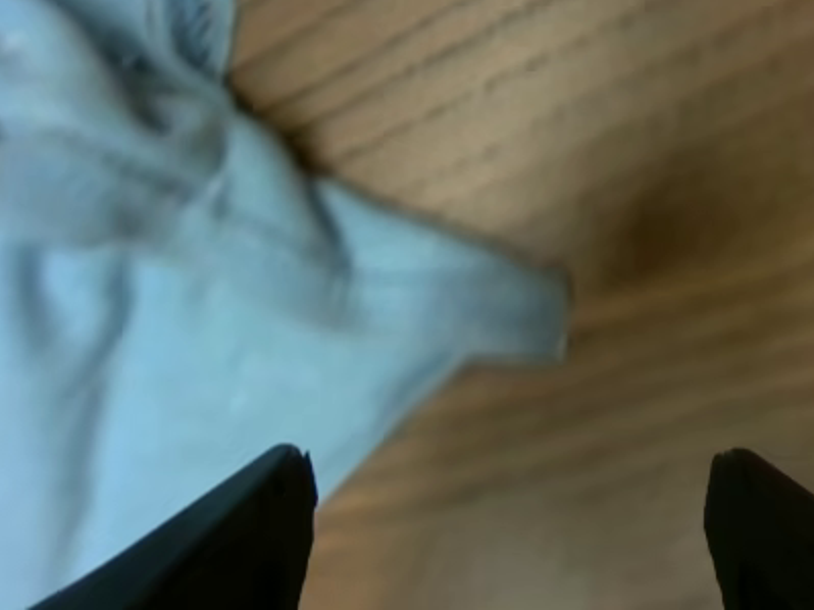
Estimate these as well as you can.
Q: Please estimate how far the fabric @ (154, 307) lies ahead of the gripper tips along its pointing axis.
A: 6.4 centimetres
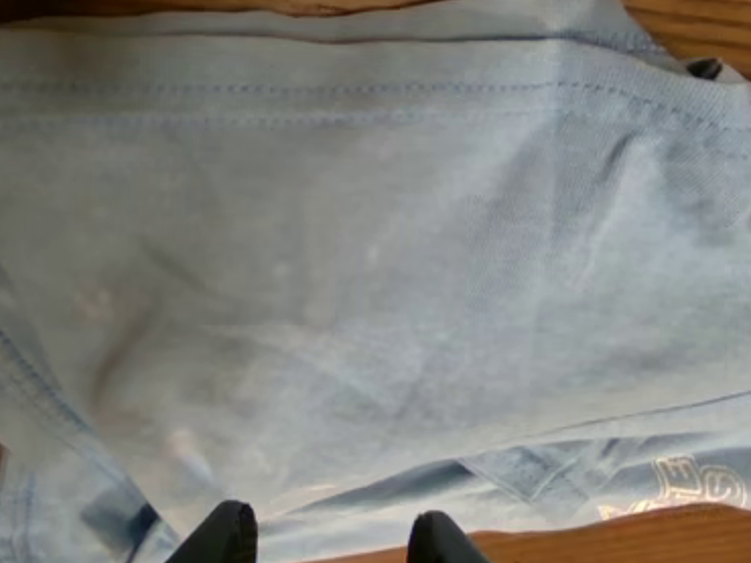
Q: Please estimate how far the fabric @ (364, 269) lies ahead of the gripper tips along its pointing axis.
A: 7.5 centimetres
